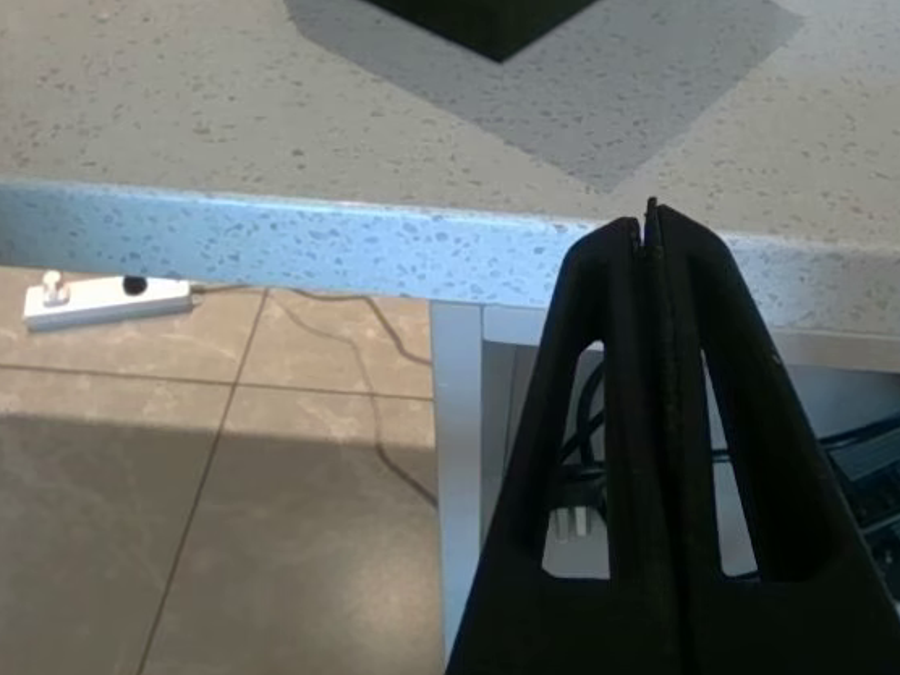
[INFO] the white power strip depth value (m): 1.36
